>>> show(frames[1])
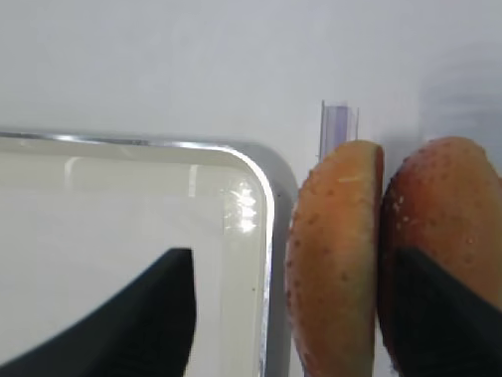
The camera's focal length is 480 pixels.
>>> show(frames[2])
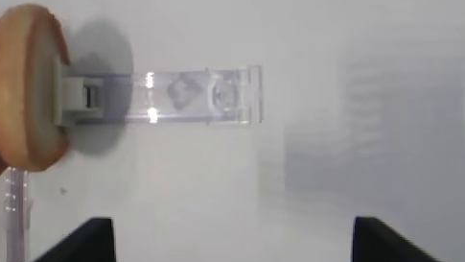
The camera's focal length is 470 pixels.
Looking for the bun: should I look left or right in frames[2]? left
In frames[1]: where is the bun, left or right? right
